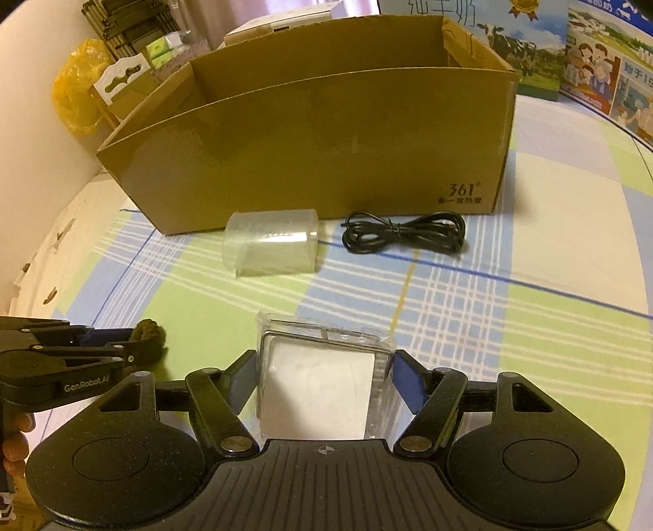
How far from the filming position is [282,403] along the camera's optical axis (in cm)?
13.1

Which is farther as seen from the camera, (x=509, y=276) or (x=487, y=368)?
(x=509, y=276)

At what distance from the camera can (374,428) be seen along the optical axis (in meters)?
0.132

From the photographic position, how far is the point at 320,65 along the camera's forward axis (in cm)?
30.8

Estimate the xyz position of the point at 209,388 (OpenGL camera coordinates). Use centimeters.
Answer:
(-3.4, -3.1, -8.2)

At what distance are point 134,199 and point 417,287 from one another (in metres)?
0.271

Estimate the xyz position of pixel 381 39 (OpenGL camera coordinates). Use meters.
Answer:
(0.064, 0.281, -0.266)

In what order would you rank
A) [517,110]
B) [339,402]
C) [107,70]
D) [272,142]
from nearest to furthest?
[339,402]
[272,142]
[517,110]
[107,70]

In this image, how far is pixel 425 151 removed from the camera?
0.183 meters

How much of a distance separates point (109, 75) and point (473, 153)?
4.917 ft

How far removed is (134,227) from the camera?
1.088 feet

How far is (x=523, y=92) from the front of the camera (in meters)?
0.319

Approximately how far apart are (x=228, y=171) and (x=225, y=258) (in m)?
0.069

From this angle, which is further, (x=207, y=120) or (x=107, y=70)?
(x=107, y=70)

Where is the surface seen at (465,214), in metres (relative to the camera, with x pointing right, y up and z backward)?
(0.115, 0.057, -0.229)

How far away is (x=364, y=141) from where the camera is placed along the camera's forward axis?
0.602ft

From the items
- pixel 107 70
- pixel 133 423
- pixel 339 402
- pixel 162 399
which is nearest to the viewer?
pixel 133 423

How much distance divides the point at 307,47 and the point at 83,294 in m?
0.405

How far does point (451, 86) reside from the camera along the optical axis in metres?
0.139

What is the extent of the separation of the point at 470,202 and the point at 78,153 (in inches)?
68.72

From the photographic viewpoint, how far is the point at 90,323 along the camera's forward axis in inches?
10.27

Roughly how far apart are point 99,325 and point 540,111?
0.610 metres

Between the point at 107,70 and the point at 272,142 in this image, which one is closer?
the point at 272,142
